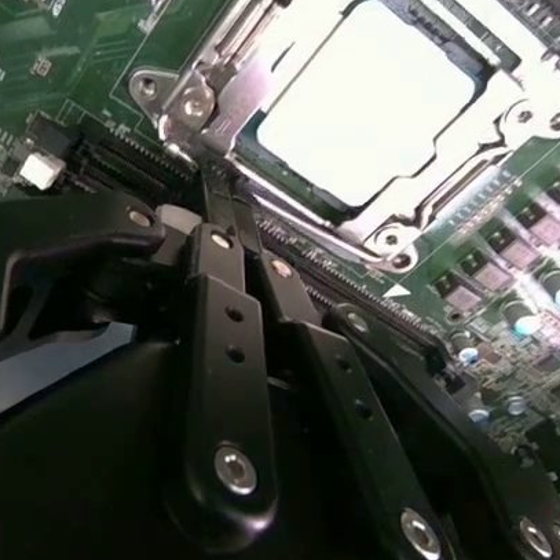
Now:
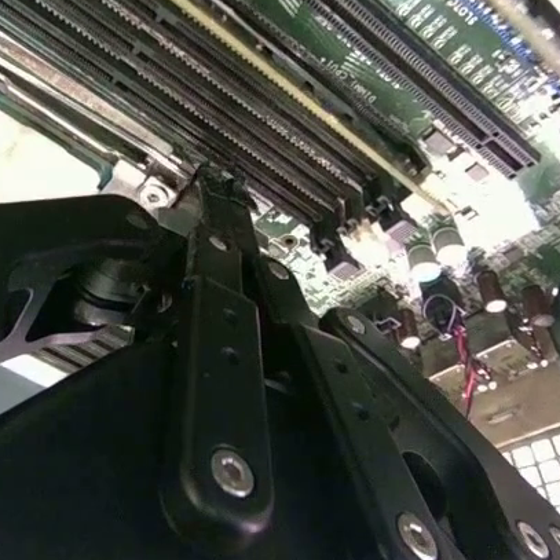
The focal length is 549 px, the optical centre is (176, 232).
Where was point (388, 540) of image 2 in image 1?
on the gripper
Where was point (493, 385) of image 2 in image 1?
out of view
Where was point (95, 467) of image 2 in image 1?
on the gripper
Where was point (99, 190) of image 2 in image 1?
[462, 111]
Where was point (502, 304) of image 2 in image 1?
out of view
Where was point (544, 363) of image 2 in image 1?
out of view
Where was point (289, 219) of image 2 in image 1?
out of view
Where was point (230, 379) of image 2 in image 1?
on the gripper
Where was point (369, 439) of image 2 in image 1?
on the gripper
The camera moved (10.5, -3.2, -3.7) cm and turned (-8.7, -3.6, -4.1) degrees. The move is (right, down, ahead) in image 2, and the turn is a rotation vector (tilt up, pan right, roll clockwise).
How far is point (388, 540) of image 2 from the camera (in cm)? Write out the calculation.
In image 1: it moves with the camera, so can't triangulate
Depth by eye ≈ 6.2 cm
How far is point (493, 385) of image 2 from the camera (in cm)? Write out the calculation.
In image 1: out of view, so can't triangulate
Depth by eye ≈ 17.8 cm
